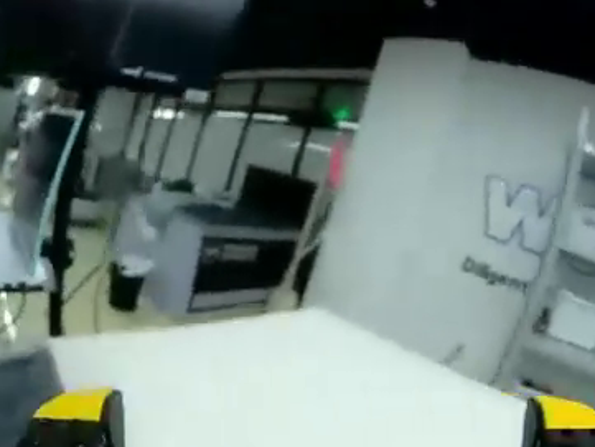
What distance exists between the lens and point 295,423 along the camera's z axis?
1.573 feet

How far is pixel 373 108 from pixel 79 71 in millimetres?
2512

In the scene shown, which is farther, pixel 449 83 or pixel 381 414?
pixel 449 83

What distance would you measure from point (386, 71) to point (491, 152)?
1.059 m

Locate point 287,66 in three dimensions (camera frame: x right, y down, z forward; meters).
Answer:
(-0.136, -1.952, 4.063)

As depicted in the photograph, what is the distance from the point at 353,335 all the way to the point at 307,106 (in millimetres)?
3404

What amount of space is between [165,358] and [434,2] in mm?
2625

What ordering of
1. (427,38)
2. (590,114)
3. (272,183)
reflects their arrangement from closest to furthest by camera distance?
1. (590,114)
2. (427,38)
3. (272,183)

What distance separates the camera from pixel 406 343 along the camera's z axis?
2473mm

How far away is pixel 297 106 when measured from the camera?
156.39 inches

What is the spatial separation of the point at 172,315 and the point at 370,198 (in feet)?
5.437

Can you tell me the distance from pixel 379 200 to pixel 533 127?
1.322 meters

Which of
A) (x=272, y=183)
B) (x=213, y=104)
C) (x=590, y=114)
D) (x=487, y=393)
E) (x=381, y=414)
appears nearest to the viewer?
(x=381, y=414)

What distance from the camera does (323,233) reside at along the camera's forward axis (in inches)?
109.55

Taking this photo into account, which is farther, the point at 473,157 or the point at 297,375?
the point at 473,157

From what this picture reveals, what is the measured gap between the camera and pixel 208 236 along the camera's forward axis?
6.995 ft

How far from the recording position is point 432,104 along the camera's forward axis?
2.375 metres

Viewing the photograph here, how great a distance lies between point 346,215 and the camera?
8.867 feet

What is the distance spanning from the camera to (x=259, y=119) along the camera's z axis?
4283mm

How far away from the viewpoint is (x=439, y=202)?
247.6 cm

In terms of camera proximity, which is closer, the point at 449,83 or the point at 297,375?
the point at 297,375

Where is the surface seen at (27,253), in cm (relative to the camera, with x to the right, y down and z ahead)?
(-43.4, 4.1, 43.8)

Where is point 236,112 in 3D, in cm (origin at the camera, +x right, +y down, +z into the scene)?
(-83.0, -149.9, 454.5)
